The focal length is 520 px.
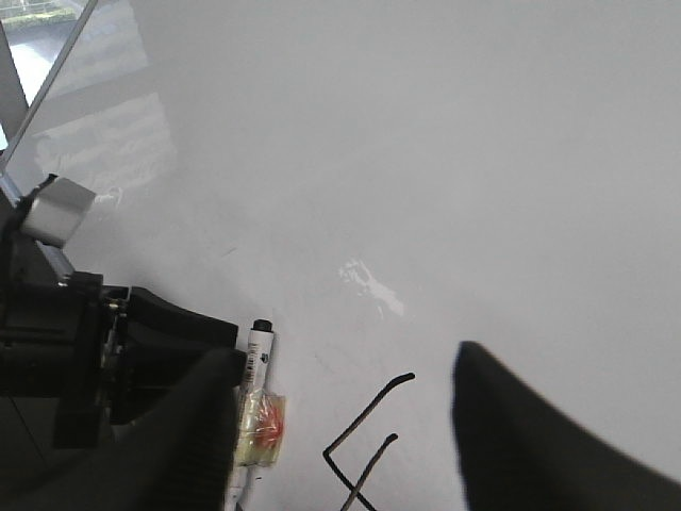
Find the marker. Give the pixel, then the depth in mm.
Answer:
(258, 357), 357 mm

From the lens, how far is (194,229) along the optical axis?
0.463 m

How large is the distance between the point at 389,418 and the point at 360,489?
46 mm

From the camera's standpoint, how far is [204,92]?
50.3 centimetres

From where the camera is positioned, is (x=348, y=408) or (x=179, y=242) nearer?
(x=348, y=408)

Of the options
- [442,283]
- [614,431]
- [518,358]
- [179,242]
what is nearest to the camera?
[614,431]

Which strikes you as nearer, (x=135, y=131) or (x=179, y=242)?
(x=179, y=242)

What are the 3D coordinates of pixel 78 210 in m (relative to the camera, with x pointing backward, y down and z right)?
(-0.283, -0.018, -0.144)

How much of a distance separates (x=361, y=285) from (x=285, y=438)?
4.53 inches

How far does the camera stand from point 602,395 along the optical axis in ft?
0.859

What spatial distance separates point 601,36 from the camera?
0.304 meters

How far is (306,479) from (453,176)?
8.57 inches

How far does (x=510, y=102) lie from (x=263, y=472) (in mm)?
291

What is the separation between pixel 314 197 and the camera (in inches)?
15.54

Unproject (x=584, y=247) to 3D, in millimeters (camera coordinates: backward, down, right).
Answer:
(-282, 2, 129)

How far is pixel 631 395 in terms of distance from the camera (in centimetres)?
25.5

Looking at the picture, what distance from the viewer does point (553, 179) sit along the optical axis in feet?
0.982

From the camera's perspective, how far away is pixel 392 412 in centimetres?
32.0
